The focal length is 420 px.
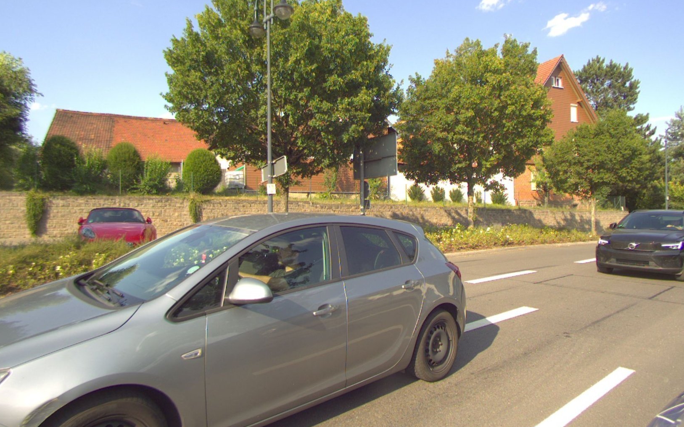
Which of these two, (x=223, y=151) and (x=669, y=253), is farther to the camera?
(x=223, y=151)

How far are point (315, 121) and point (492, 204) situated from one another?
22.5 m

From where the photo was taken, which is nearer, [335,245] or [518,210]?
[335,245]

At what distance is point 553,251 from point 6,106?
23.7 meters

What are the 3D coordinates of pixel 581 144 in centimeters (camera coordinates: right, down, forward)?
(1340, -371, 2356)

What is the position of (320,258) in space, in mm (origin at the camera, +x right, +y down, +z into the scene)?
(-234, 472, 4597)

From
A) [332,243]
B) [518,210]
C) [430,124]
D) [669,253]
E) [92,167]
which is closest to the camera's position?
[332,243]

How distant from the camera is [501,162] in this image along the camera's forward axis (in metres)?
19.5

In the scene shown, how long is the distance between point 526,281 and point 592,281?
1423 mm

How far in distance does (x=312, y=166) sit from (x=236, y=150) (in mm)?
2660

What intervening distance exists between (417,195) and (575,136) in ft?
33.6

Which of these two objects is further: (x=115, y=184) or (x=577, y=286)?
(x=115, y=184)

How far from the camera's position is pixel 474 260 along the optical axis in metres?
12.8

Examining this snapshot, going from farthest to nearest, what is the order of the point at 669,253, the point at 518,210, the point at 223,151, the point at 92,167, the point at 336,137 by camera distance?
the point at 518,210, the point at 92,167, the point at 223,151, the point at 336,137, the point at 669,253

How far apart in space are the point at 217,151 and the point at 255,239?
37.0 ft

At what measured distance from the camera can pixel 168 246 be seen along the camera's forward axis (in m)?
3.42

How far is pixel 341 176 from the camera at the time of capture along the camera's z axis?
92.9 feet

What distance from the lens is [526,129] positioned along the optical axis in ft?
55.6

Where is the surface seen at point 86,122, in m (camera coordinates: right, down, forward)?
(-23.71, -8.12, 38.22)

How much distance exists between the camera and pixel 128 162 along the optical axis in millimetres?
20789

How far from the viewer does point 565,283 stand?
8.88 meters

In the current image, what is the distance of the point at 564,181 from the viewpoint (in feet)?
82.1

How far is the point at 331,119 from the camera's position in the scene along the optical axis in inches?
459
